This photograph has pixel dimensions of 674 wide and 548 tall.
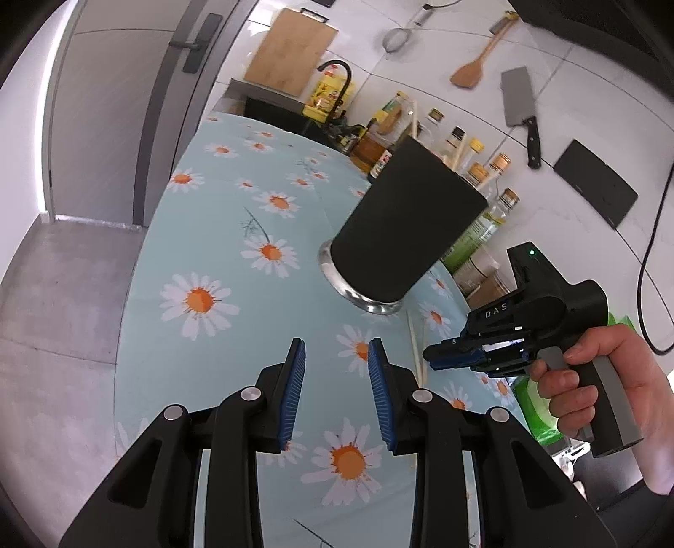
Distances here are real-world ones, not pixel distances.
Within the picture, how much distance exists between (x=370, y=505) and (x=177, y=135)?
131.6cm

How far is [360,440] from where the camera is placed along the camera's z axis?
0.17 m

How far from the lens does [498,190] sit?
1.447 feet

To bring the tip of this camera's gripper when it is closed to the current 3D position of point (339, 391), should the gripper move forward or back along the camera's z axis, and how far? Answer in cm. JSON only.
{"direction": "forward", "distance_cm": 5.9}

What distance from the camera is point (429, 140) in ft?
1.74

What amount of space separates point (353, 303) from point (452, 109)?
2.059 ft

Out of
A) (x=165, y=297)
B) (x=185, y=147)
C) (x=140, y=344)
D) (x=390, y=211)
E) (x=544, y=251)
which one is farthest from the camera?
(x=185, y=147)

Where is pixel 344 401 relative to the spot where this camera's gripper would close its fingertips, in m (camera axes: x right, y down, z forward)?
(0.005, 0.058, 0.056)

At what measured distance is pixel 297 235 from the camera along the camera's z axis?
0.30 m

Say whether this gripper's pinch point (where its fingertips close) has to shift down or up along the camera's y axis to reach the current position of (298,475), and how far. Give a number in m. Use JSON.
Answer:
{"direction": "down", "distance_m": 0.087}

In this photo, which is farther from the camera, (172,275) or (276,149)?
(276,149)

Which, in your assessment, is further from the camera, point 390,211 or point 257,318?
point 390,211

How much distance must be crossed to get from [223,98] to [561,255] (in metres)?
0.98

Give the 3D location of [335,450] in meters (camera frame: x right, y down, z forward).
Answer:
(-0.002, 0.117, 0.153)

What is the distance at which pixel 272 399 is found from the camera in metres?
0.08

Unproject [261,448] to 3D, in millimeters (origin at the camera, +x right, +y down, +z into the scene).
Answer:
(-23, 51, 65)

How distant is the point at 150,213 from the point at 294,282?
133.6cm

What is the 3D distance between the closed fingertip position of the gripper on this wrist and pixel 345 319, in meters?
0.12

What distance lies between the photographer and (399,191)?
8.43 inches

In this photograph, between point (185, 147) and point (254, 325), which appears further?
point (185, 147)

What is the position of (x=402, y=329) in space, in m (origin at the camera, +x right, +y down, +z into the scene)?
(0.071, 0.053, 0.284)

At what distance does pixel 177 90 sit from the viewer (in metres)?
0.71

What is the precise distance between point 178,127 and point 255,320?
114.8cm

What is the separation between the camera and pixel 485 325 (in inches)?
7.49

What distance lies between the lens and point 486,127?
1.508 feet

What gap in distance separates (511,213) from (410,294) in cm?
29.4

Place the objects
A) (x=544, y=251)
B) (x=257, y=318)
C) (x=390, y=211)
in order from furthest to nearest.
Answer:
(x=544, y=251)
(x=390, y=211)
(x=257, y=318)
